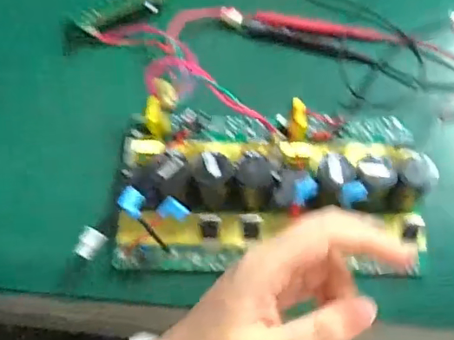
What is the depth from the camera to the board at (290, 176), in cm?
40.9
